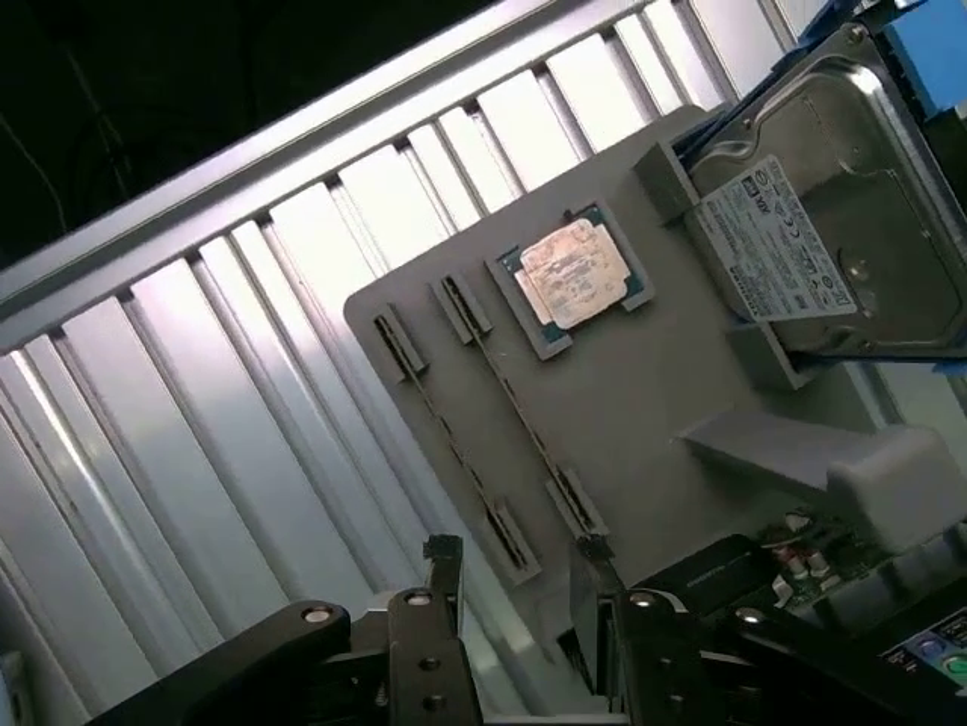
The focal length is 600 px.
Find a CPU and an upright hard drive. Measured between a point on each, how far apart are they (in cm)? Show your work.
CPU: pixel (573, 279), depth ≈ 28.2 cm
Upright hard drive: pixel (816, 244), depth ≈ 20.4 cm
Gap in the image plane ≈ 7.2 cm
Depth gap = 28.2 − 20.4 = 7.8 cm
Total distance = √(gap in the image plane² + depth gap²) = √(7.2² + 7.8²) = 10.6 cm
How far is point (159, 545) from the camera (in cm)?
30.2
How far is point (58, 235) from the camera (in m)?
1.10
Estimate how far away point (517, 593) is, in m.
0.30
